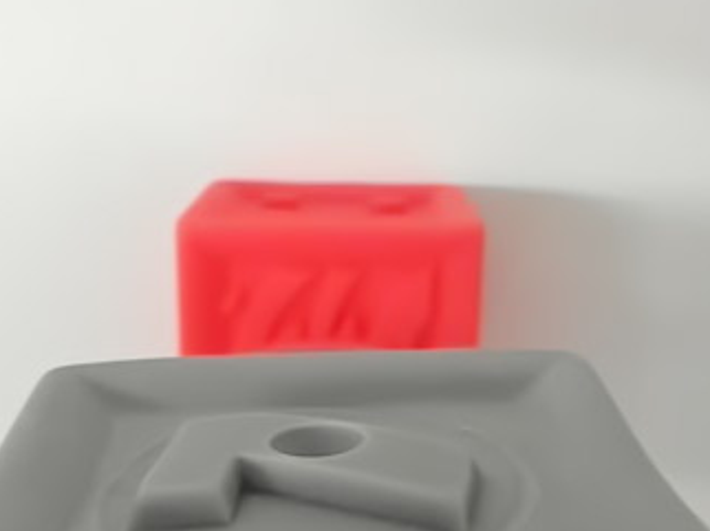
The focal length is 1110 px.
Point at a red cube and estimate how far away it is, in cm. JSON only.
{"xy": [289, 265], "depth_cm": 19.5}
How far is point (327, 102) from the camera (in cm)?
23.5
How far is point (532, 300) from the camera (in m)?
0.25
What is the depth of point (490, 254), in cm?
24.4
